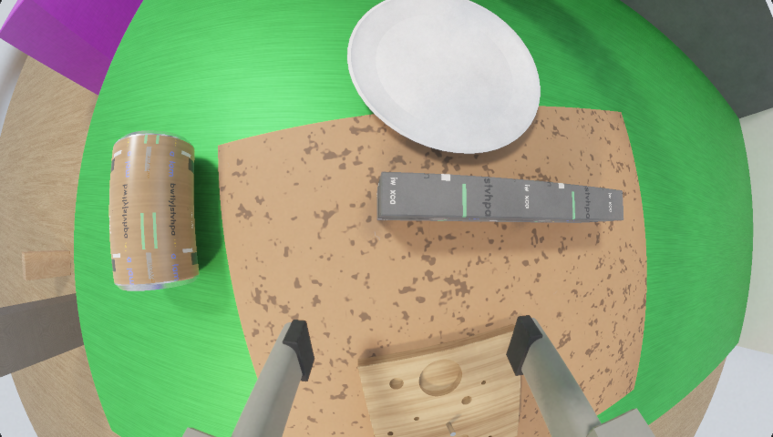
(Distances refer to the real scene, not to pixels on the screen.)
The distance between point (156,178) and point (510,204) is 23.0 centimetres.
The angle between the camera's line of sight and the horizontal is 85 deg.
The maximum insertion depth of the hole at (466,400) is 0.9 centimetres.
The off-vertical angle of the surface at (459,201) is 90 deg.
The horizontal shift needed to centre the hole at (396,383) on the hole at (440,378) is 3.5 centimetres.
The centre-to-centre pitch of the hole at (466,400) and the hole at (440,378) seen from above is 3.6 centimetres.
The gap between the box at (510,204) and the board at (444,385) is 8.9 centimetres.
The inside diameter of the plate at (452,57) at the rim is 17.1 centimetres.
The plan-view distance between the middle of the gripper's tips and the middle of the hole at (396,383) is 6.7 centimetres.
